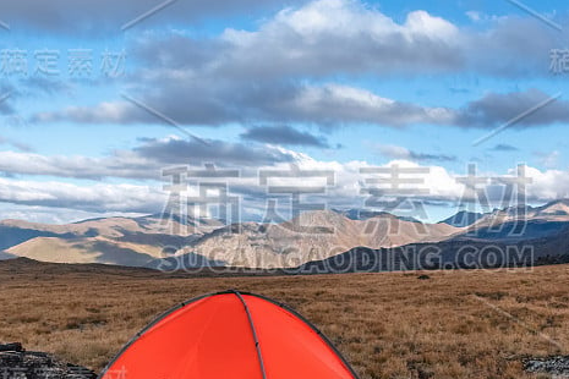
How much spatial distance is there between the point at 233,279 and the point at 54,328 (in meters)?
43.1

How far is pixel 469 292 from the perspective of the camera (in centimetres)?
2949

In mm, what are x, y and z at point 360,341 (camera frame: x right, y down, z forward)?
(2771, 5578, 18510)

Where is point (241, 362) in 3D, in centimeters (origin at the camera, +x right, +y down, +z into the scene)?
(-82, 344, 1027)

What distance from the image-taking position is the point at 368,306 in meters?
26.6

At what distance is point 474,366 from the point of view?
14.3 m

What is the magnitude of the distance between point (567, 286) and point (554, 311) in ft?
30.3

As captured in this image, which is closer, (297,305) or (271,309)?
(271,309)

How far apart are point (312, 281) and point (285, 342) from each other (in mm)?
40899

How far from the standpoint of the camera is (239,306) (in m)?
11.3

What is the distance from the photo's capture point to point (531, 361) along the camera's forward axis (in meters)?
14.6

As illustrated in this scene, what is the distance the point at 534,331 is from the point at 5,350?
1716 centimetres

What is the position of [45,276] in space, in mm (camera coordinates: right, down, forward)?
(-33136, 12617, 76963)

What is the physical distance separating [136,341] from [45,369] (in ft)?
9.02

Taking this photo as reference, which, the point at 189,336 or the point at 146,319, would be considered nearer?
the point at 189,336

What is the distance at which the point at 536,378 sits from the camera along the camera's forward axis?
12761 millimetres

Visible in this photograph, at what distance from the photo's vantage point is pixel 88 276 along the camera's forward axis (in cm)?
7993

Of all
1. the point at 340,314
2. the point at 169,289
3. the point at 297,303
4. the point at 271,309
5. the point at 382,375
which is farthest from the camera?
the point at 169,289

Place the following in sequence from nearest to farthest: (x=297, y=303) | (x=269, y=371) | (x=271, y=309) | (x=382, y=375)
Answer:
1. (x=269, y=371)
2. (x=271, y=309)
3. (x=382, y=375)
4. (x=297, y=303)

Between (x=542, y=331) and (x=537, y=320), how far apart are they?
2.24 m

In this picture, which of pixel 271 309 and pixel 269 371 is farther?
pixel 271 309

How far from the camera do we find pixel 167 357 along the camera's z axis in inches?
436

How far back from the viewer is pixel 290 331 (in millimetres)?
11394
